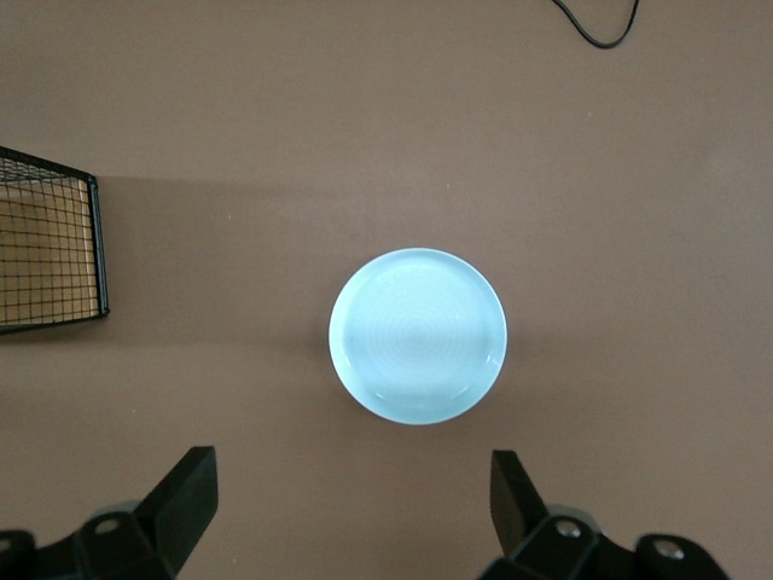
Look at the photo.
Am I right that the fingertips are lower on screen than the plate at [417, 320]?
Yes
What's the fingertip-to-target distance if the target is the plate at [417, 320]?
Roughly 34.0 cm
